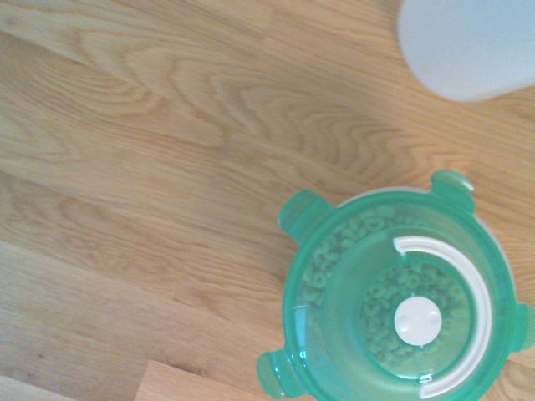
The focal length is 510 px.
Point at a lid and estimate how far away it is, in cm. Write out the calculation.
Position in the image: (400, 309)
Opposite edges: (285, 285), (512, 285)
Size in the image = 512 - 285 = 227 px
Physical size ≈ 14.6 cm
Distance from the camera = focal length · physical size / size in the image = 510 · 14.6 / 227 = 32.8 cm
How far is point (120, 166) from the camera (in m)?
0.405
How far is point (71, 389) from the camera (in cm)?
40.5
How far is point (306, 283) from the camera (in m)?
0.311
